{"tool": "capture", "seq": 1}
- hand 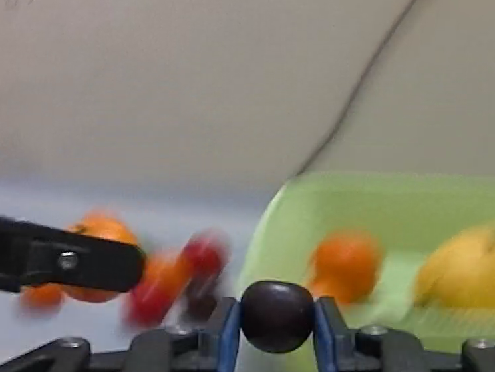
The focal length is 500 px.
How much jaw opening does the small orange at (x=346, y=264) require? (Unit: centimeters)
3.9
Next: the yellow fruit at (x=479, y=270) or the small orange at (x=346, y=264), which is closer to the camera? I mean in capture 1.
yellow fruit
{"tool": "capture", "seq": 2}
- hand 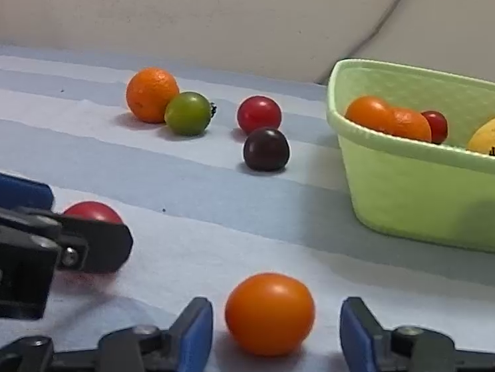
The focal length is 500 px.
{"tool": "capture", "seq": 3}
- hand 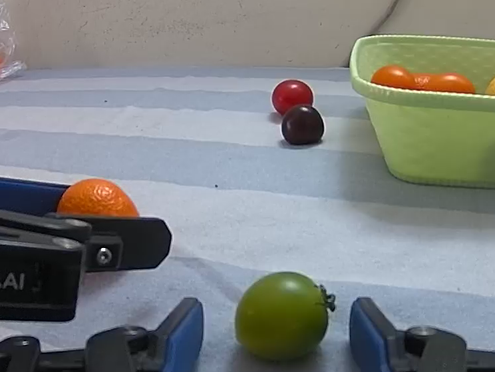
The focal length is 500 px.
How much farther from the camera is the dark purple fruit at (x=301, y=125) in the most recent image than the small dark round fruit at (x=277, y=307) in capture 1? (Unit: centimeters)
16.5
